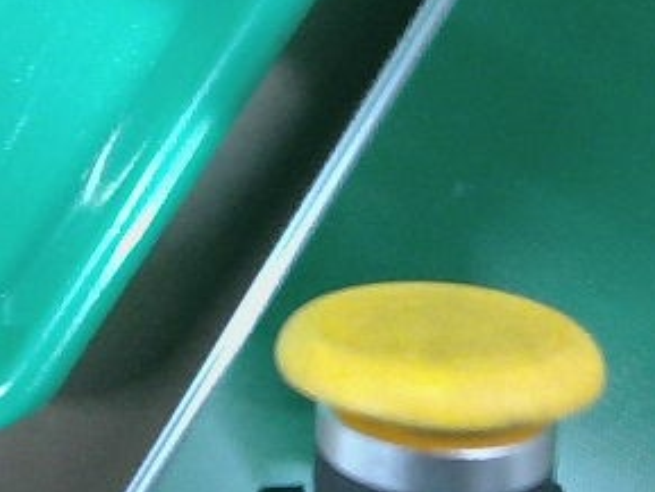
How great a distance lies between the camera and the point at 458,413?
0.424 feet

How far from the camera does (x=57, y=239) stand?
0.242m

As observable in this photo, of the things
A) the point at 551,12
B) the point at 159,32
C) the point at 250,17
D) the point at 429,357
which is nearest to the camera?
the point at 429,357

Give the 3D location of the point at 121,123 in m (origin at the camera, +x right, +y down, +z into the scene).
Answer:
(-0.047, -0.028, 0.237)

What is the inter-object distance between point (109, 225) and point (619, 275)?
0.105 meters

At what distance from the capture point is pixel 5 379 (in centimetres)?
23.2

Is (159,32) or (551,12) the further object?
(159,32)

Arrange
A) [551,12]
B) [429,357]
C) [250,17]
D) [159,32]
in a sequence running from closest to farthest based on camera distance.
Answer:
[429,357] → [551,12] → [250,17] → [159,32]

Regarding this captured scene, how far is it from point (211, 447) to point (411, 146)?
0.063 meters

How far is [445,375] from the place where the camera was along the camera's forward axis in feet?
0.432

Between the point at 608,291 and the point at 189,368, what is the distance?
4.52 inches

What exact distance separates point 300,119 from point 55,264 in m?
0.064

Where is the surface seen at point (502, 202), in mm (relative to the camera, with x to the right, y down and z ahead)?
(29, -7, 176)

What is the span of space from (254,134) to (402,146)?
0.247 ft

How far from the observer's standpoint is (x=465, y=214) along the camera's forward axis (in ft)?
0.578

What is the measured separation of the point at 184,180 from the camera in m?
0.216

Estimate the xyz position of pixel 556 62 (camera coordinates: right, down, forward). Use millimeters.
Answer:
(37, -30, 169)

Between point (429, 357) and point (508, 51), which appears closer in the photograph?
point (429, 357)

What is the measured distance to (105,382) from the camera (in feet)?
0.849

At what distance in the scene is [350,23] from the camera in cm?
23.5

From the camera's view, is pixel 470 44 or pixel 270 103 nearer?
pixel 470 44

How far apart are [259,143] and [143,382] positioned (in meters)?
0.065

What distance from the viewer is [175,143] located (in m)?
0.215
